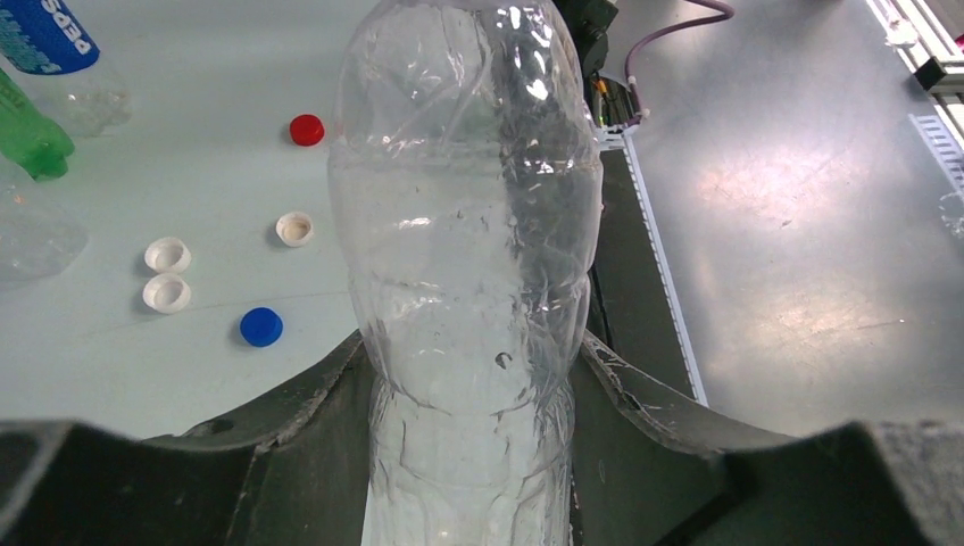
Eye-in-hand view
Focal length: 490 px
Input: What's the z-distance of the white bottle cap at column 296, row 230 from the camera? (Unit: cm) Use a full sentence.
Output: From where the picture was taken, the white bottle cap at column 296, row 230 is about 43.3 cm away.
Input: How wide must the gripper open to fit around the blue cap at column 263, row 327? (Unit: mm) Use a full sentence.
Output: From the image, the width of the blue cap at column 263, row 327 is estimated at 29 mm.
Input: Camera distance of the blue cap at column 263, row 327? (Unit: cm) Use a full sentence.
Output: The blue cap at column 263, row 327 sits 38.6 cm from the camera.
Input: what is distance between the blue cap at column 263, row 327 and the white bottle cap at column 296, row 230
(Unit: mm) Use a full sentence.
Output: From the blue cap at column 263, row 327 to the white bottle cap at column 296, row 230 it is 94 mm.
